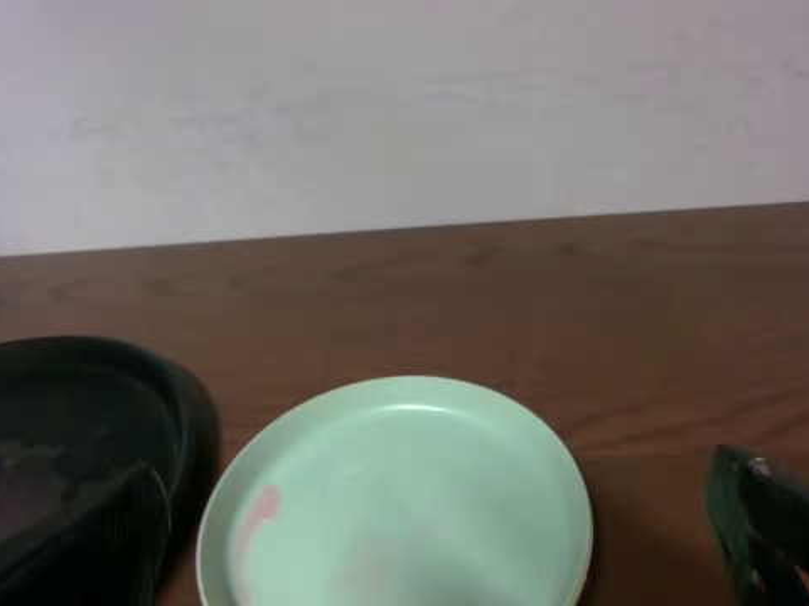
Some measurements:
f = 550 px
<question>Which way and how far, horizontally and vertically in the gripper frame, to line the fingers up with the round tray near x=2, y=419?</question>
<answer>left by 30.2 cm, down by 16.9 cm</answer>
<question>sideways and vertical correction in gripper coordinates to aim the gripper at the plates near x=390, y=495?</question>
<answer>left by 1.7 cm, down by 14.9 cm</answer>
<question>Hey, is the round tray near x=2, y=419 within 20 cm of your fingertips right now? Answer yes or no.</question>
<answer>no</answer>
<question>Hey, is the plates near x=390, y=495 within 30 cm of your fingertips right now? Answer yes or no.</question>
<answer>yes</answer>
